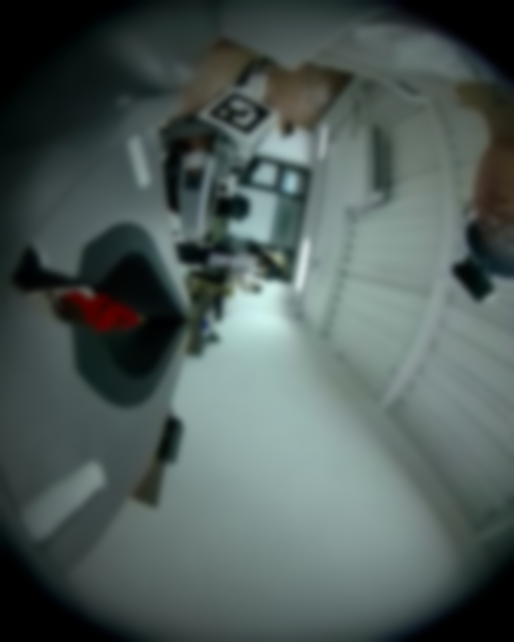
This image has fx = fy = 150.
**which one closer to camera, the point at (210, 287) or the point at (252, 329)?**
Between the point at (210, 287) and the point at (252, 329), the lens is nearest to the point at (252, 329).

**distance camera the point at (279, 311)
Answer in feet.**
The point at (279, 311) has a depth from the camera of 13.0 feet.

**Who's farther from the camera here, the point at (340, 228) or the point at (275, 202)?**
Of the point at (340, 228) and the point at (275, 202), the one sitting further away is the point at (275, 202).

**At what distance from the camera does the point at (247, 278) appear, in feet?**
In camera coordinates, the point at (247, 278) has a depth of 10.4 feet.

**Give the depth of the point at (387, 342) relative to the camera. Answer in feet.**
The point at (387, 342) appears at a camera distance of 5.0 feet.

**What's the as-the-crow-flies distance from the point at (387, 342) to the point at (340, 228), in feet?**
The estimated distance from the point at (340, 228) to the point at (387, 342) is 6.7 feet.

